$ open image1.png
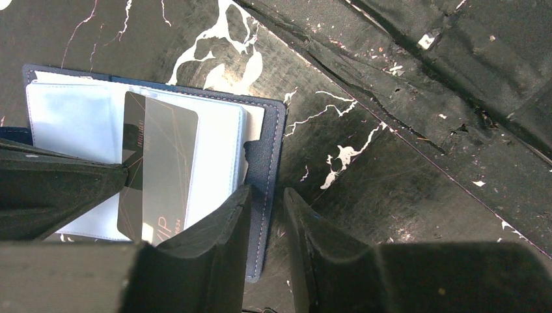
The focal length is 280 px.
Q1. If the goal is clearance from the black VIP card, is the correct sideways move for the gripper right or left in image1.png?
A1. Right.

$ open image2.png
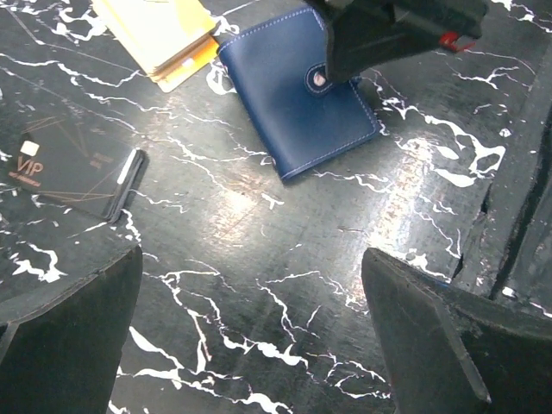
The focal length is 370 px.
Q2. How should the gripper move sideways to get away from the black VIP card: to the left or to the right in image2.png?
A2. Right.

